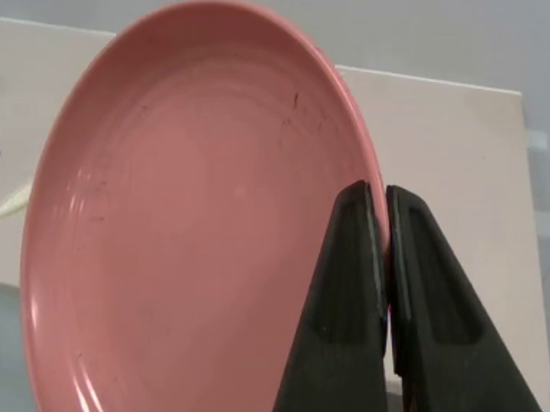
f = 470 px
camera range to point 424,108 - 75.4 centimeters
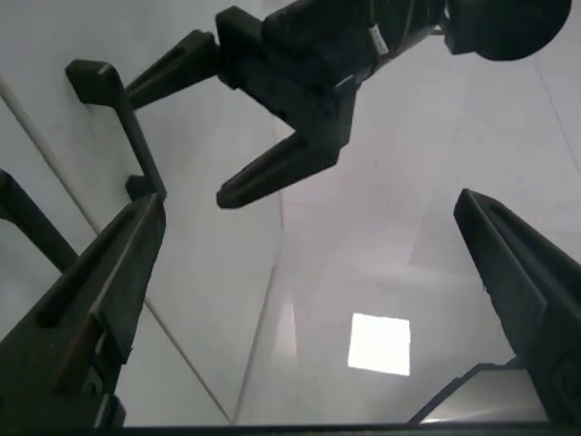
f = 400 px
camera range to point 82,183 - 23.4 centimeters
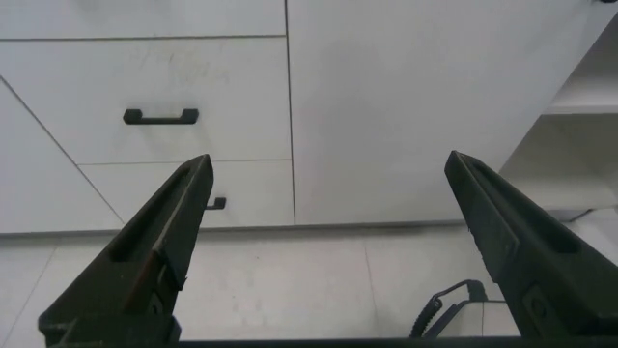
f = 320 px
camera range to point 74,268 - 74.9 centimeters
